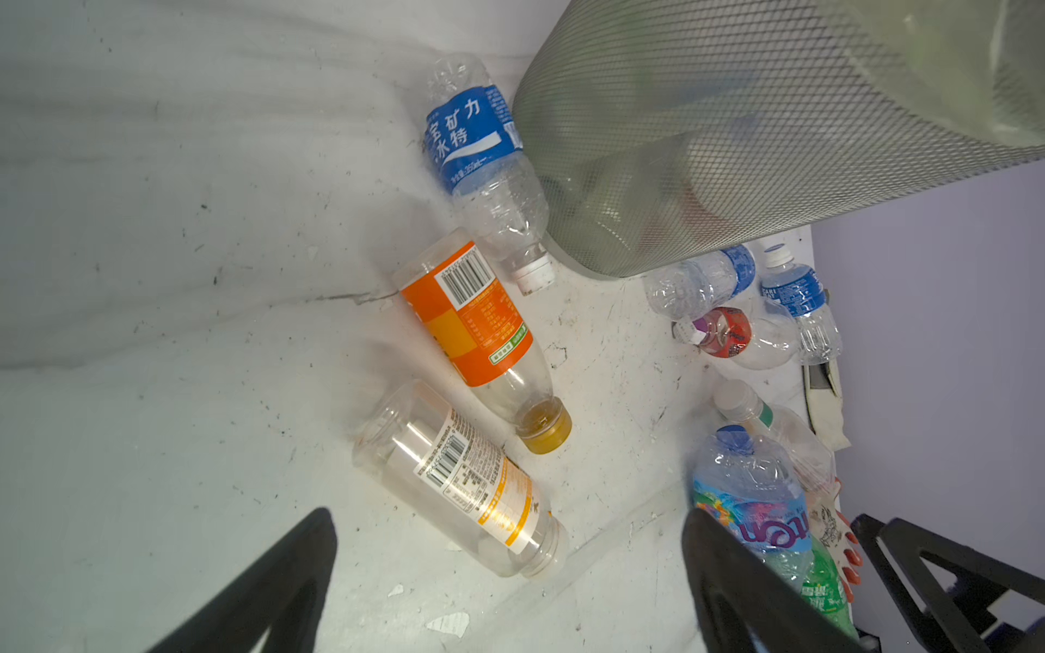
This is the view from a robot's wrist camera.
hey which is further back, the pale-label bottle @ (458, 480) or the blue-label bottle @ (480, 153)
Answer in JSON.

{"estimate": "blue-label bottle"}

Please estimate the real-world length of the orange-label bottle @ (475, 316), taking its longest visible dimension. Answer in cm. Answer in JSON.

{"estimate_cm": 15.6}

How broad is the orange-label bottle @ (475, 316)? Answer in cm. Answer in JSON.

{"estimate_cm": 5.4}

